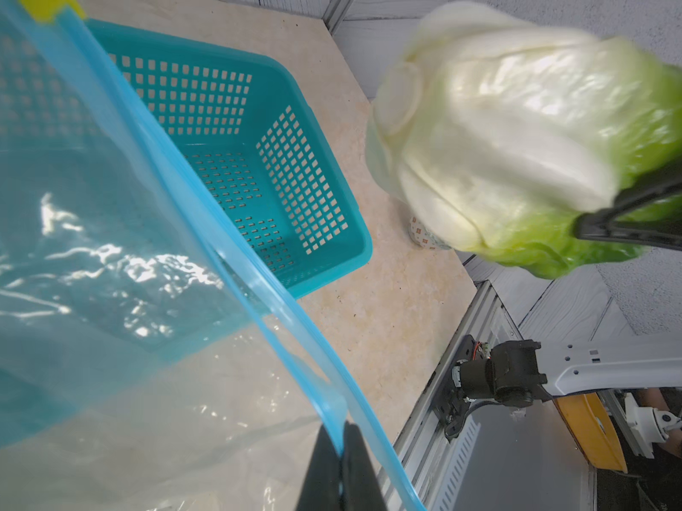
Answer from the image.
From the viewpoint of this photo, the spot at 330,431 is eight centimetres away.
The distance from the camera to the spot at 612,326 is sixty-three centimetres.
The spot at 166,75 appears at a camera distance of twenty-eight centimetres.
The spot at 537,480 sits fifty-seven centimetres from the camera.
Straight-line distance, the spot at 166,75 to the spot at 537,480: eighty-seven centimetres.
